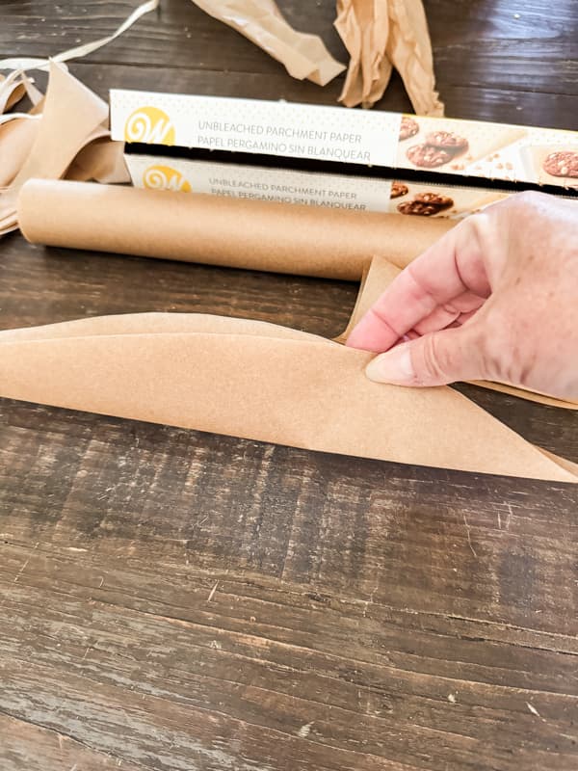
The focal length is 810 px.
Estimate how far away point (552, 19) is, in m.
0.621
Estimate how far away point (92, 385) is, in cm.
49.6
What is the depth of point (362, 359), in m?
0.481
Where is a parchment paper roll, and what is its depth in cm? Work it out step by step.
Location: (219, 229)
Edges: (18, 210), (438, 237)
Span in pixels = √((438 − 18)² + (237 − 210)²) = 421 px
Actual span ≈ 28.0 cm
Distance = focal length × actual span ÷ span in pixels = 810 × 28.0 ÷ 421 = 53.9 cm
